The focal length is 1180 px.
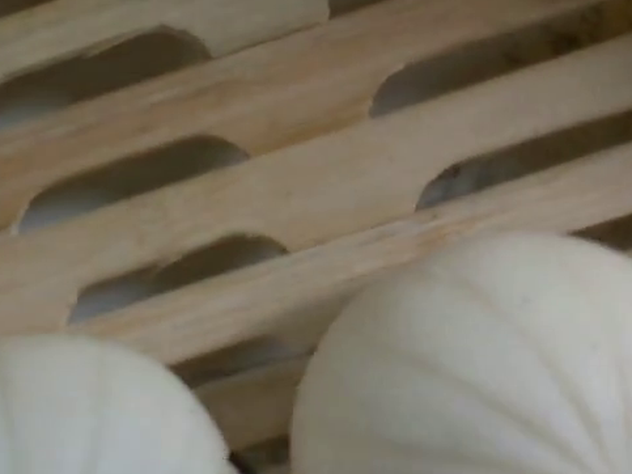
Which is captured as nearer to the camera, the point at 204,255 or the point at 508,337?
the point at 508,337

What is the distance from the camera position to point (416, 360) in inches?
5.15

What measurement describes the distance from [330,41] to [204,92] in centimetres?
1.8

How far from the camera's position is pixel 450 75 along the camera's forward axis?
0.166 m

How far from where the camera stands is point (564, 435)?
126 millimetres

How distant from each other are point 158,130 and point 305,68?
2.1cm

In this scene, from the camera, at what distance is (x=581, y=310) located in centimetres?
13.1

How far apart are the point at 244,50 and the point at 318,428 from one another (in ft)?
0.175

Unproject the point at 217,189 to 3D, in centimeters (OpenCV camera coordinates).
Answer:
(-1.3, -0.6, 16.0)

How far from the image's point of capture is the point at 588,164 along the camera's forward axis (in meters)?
0.165

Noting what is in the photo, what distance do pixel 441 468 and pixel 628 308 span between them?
0.026 m

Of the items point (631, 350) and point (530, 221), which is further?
point (530, 221)

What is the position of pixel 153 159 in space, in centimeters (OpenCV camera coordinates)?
(-2.2, -1.1, 15.9)

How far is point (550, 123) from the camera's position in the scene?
0.165 metres

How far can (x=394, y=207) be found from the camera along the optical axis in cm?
16.4

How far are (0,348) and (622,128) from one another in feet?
0.291

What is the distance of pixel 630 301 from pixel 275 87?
54mm

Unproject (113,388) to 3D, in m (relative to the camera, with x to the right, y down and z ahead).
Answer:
(-0.022, 0.017, 0.129)

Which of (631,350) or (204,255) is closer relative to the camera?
(631,350)

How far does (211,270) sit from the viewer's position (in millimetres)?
161

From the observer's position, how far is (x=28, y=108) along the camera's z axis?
0.511 feet
